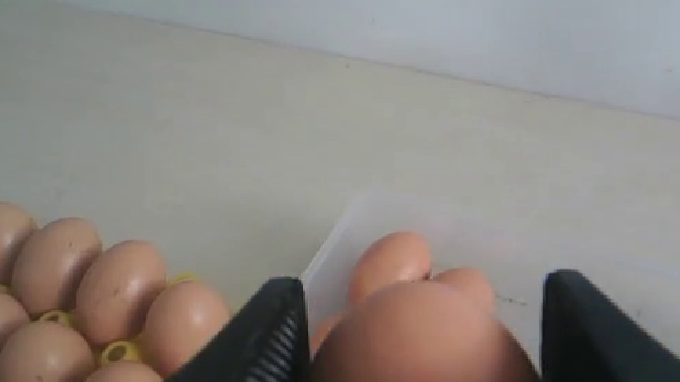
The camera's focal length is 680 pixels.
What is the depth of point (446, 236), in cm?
46.0
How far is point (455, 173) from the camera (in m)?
0.508
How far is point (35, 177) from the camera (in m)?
0.526
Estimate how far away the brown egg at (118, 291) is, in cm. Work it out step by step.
Physical span ≈ 3.7 cm
Opposite edges: (86, 274), (148, 308)
Span in pixels = √((148 − 86)² + (308 − 274)²) = 71 px
Distance = focal length × physical span ÷ span in pixels = 680 × 3.7 ÷ 71 = 35.4 cm
